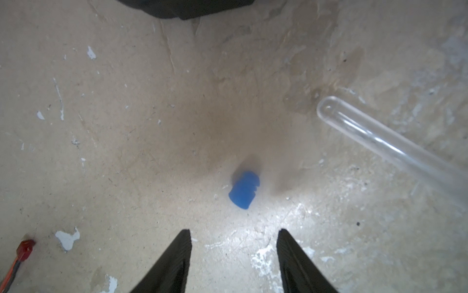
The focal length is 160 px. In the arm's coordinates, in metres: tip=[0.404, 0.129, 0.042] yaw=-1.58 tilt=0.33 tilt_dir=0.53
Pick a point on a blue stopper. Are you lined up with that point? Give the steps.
Blue stopper: at (244, 189)
Where the gripper would land: (240, 210)
Error right in the image ≈ 0.004 m
Error up in the image ≈ 0.023 m
Image right, in the arm's axes = (cos(yaw), sin(yaw)) = (cos(-1.58), sin(-1.58)) = (-0.009, -1.000)
Image up, in the arm's axes = (-sin(yaw), cos(yaw)) = (1.000, -0.009)
Move = error right × image right + error up × image up = 0.004 × (-0.009, -1.000) + 0.023 × (1.000, -0.009) = (0.023, -0.004) m
Target = tip + move = (0.404, 0.129) + (0.023, -0.004) = (0.427, 0.125) m
Length of the move = √(0.023² + (-0.004)²) = 0.023 m
Lined up (within 0.02 m)? 0.023 ≥ 0.02, so no
